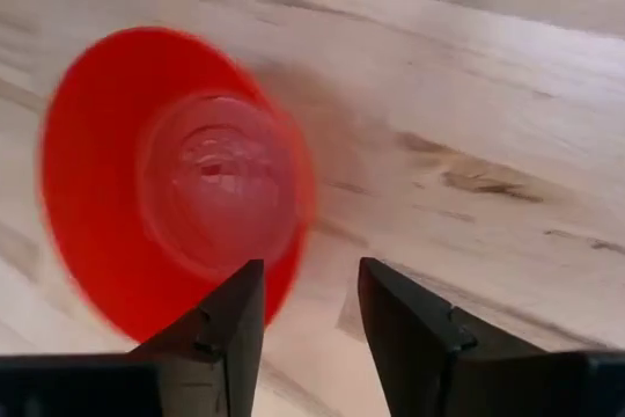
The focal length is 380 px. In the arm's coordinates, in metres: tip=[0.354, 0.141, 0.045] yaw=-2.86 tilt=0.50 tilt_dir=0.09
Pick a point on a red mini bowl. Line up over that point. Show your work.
Red mini bowl: at (178, 190)
Where the gripper would land: (367, 226)
Offset right in the image ≈ -0.093 m
Offset up in the image ≈ 0.007 m
Image right, in the arm's axes = (cos(yaw), sin(yaw)) = (cos(-2.86), sin(-2.86)) = (-0.961, -0.278)
Image up, in the arm's axes = (-sin(yaw), cos(yaw)) = (0.278, -0.961)
Move = offset right · image right + offset up · image up = -0.093 · (-0.961, -0.278) + 0.007 · (0.278, -0.961) = (0.091, 0.019) m
New position = tip + move = (0.354, 0.141) + (0.091, 0.019) = (0.445, 0.160) m
Distance to move = √(0.091² + 0.019²) = 0.093 m
Lined up before moving (within 0.02 m)? 0.093 ≥ 0.02, so no
